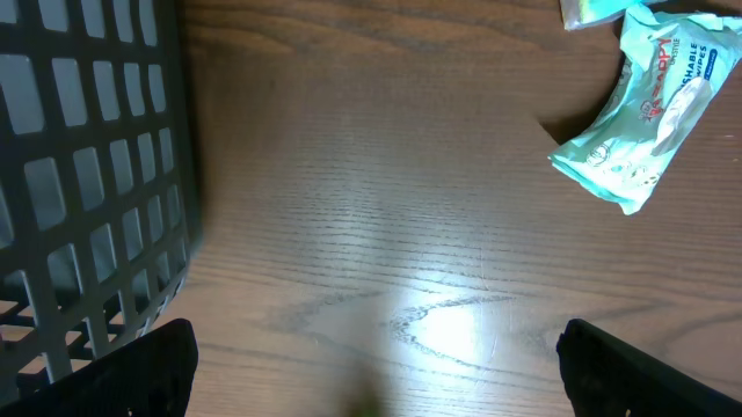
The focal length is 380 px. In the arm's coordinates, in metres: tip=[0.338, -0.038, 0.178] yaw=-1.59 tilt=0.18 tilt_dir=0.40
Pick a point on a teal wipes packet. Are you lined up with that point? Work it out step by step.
Teal wipes packet: pixel (681, 48)
Spot straight below the gripper: (392, 180)
Error right in the picture ≈ 0.152 m
Error up in the picture ≈ 0.086 m
Picture right, in the arm's axes = (cos(yaw), sin(yaw)) = (cos(-1.59), sin(-1.59)) = (-0.019, -1.000)
Picture up, in the arm's axes = (-sin(yaw), cos(yaw)) = (1.000, -0.019)
Move = error right · picture right + error up · picture up = 0.152 · (-0.019, -1.000) + 0.086 · (1.000, -0.019) = (0.083, -0.154) m
Target = tip + move = (0.338, -0.038) + (0.083, -0.154) = (0.421, -0.192) m
Distance to move = √(0.083² + (-0.154)²) = 0.175 m
Lined up (within 0.02 m)? 0.175 ≥ 0.02, so no
